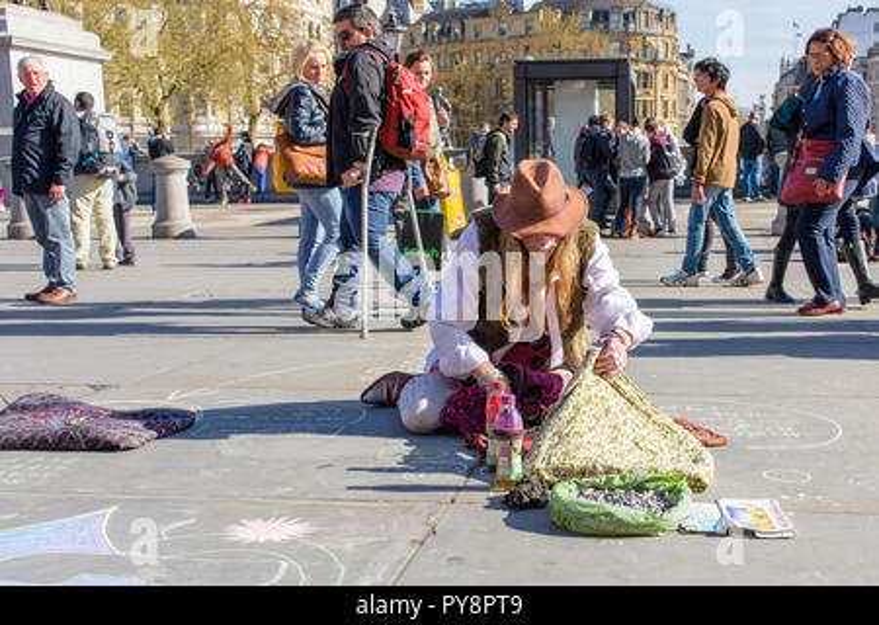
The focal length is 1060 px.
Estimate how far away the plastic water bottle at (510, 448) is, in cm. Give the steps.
Edge pixels: (509, 394), (509, 490)
Actual size ≈ 33.8 cm
Size in the image = 490 - 394 = 96 px
Distance = focal length × actual size / size in the image = 1060 × 33.8 / 96 = 373.2 cm
